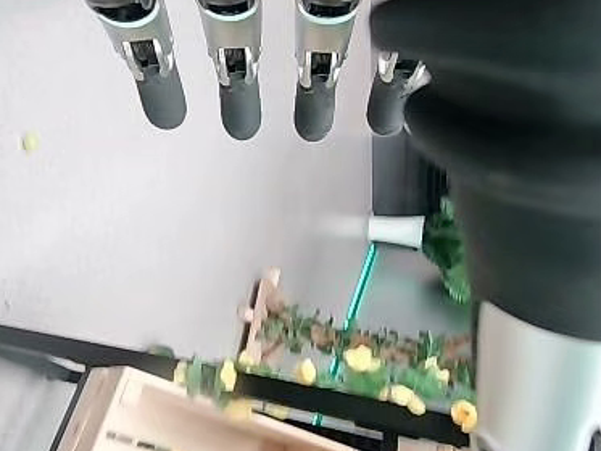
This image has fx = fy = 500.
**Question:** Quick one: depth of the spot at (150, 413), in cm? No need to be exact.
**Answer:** Maybe 65 centimetres.

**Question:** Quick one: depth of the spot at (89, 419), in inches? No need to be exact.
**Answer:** Looks like 21 inches.

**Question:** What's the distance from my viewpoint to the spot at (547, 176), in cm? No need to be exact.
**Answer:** 6 centimetres from the camera.

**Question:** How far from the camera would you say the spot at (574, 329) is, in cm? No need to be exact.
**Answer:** 7 centimetres, roughly.

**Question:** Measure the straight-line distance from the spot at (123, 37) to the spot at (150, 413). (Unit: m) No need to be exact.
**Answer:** 0.62 metres

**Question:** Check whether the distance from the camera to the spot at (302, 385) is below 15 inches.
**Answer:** No.

